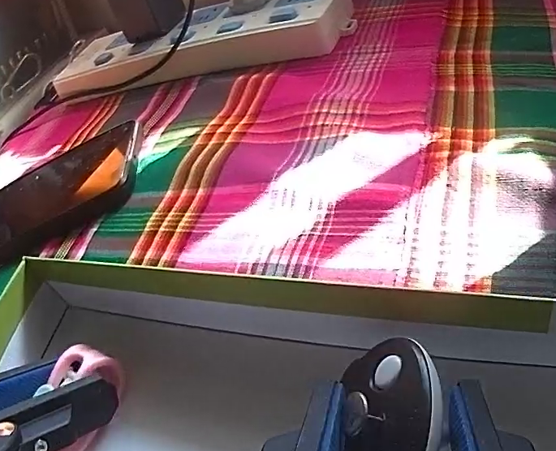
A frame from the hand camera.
From the lens, the spot at <272, 252> is about twenty centimetres away.
Out of the spot at <148, 154> and the spot at <511, 221>, the one further from the camera is the spot at <148, 154>.
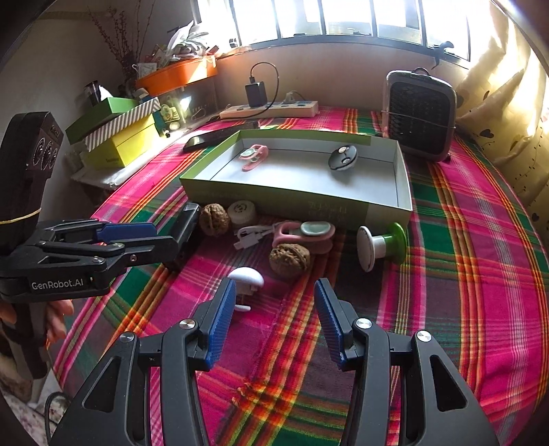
From the lens, the spot at <353, 281> is about fifteen centimetres away.
Out of the spot at <129, 259> and the spot at <175, 170>, the one further from the camera is the spot at <175, 170>.
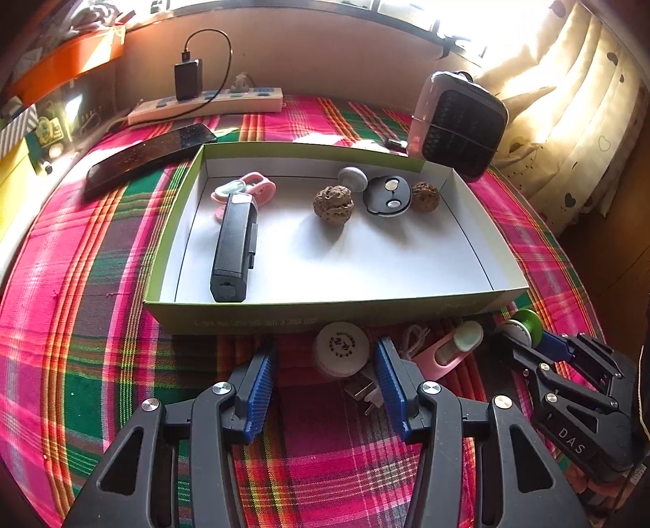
From the lens, the spot at <307, 201> is about nineteen centimetres away.
Out of the spot at <419, 262> and the spot at <386, 457>, the one further from the camera is the spot at <419, 262>.
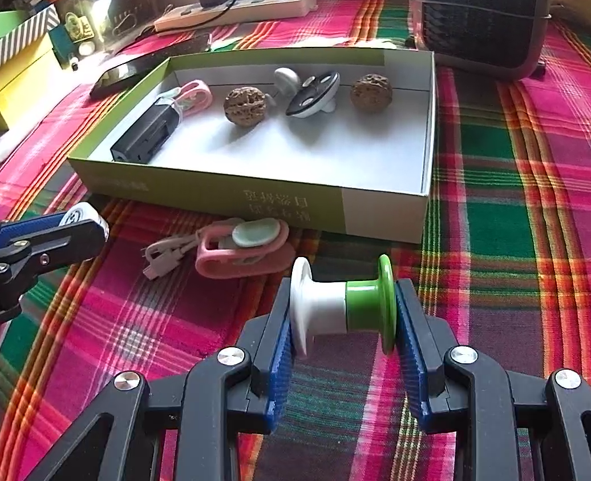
From the lens, the spot at <381, 185> is about nineteen centimetres away.
Out of the spot at <208, 45> and the spot at <529, 235>, the one further from the camera is the spot at <208, 45>.
